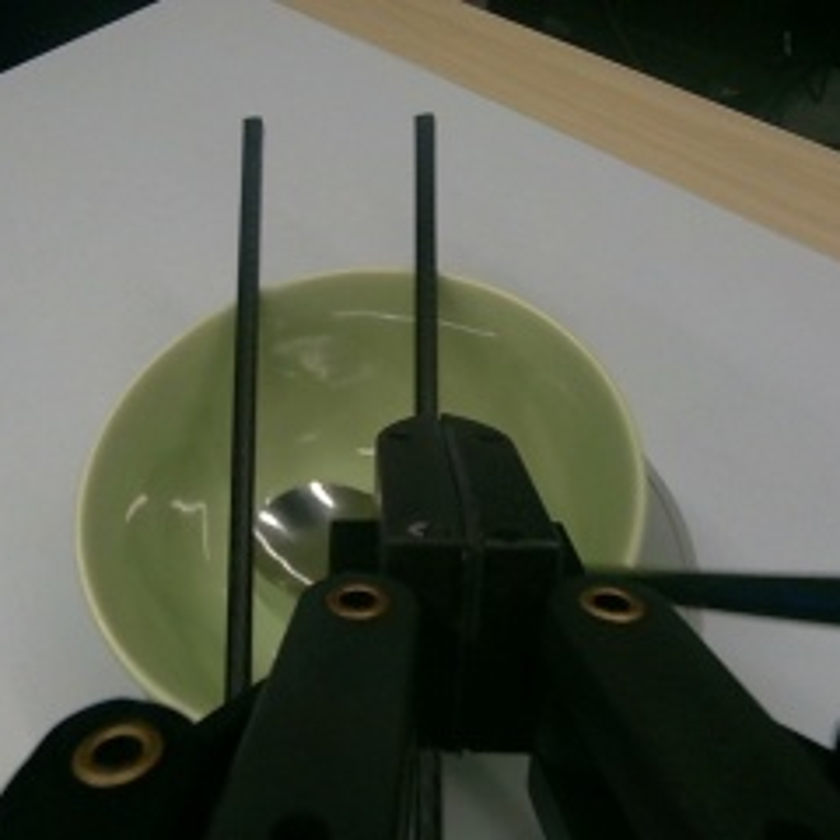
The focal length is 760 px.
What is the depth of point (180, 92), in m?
0.397
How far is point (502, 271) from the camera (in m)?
0.295
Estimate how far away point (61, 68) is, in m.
0.423
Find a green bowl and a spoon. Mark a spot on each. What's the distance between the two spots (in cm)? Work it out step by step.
Green bowl: pixel (526, 383), depth ≈ 19.5 cm
Spoon: pixel (295, 519), depth ≈ 21.4 cm
Offset in the image plane ≈ 7.1 cm
Depth offset = 21.4 - 19.5 = 1.9 cm
Total distance = sqrt(offset in the image plane^2 + depth offset^2) = sqrt(7.1^2 + 1.9^2) = 7.3 cm
